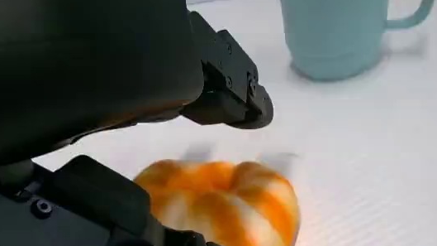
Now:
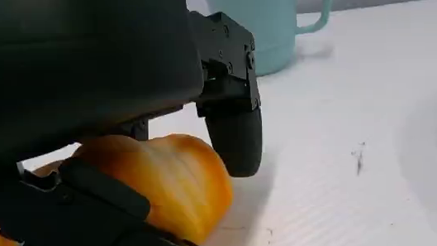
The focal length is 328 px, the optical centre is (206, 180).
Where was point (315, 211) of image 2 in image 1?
out of view
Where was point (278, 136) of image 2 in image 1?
[361, 172]
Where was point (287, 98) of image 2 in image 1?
[369, 115]
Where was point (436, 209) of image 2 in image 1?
out of view
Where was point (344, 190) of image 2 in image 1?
out of view
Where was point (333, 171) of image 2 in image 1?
[428, 232]
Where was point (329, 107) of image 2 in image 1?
[422, 133]
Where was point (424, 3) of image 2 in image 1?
out of view
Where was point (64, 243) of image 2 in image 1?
on the gripper
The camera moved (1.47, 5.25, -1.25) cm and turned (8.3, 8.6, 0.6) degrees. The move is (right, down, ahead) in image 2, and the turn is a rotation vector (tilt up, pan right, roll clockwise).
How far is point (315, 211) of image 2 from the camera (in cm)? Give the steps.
In image 1: out of view, so can't triangulate
Depth by eye: about 15.6 cm
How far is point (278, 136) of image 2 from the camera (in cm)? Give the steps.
In image 1: (361, 172)
Lens distortion: small
With the camera's turn undone = (361, 172) rotated by (-8.3, -8.6, -0.6) degrees = (305, 218)
Disparity in y = 218 - 136 = 82 px
Pixels from centre = 218 - 180 = 38 px
Depth = (focal length * move down - pixels from centre * move ahead) / disparity = (328 * 5.25 - 38 * (-1.25)) / 82 = (1722 - (-47.5)) / 82 = 1769.5 / 82 = 21.6 cm
